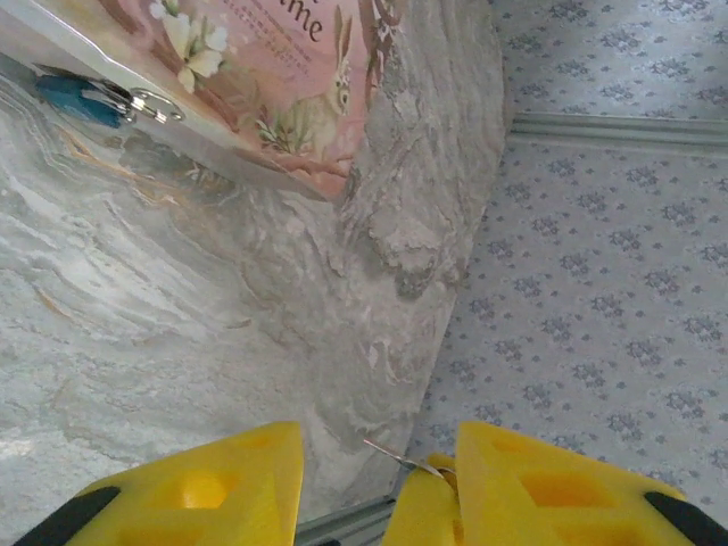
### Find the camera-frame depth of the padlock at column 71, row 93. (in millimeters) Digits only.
183

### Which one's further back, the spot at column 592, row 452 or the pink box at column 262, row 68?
spot at column 592, row 452

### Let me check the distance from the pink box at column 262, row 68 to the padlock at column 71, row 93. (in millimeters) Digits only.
80

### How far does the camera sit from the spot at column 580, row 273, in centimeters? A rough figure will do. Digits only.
75

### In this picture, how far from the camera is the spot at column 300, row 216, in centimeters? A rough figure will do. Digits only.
38

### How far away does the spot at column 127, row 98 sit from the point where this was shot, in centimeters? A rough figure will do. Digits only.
18

